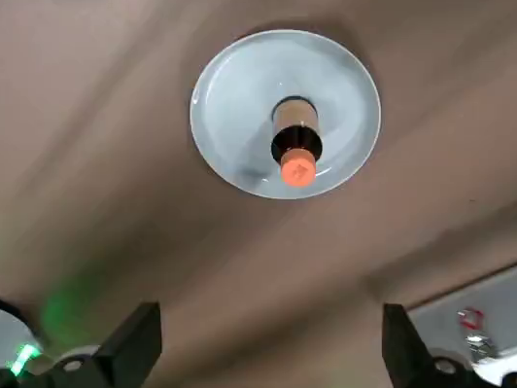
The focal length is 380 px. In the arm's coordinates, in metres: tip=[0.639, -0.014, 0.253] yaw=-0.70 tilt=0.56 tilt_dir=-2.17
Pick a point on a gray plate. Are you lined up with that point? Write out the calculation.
Gray plate: pixel (239, 109)
Where the gripper would land: (271, 74)
Offset right in the image ≈ -0.033 m
Offset up in the image ≈ -0.034 m
Image right, in the arm's axes = (cos(yaw), sin(yaw)) = (cos(-0.70), sin(-0.70)) = (0.765, -0.644)
Image up, in the arm's axes = (-sin(yaw), cos(yaw)) = (0.644, 0.765)
Move = offset right × image right + offset up × image up = -0.033 × (0.765, -0.644) + (-0.034) × (0.644, 0.765) = (-0.047, -0.005) m
New position = tip + move = (0.639, -0.014) + (-0.047, -0.005) = (0.592, -0.019) m
Distance to move = √((-0.047)² + (-0.005)²) = 0.047 m
Lined up (within 0.02 m)? 0.047 ≥ 0.02, so no
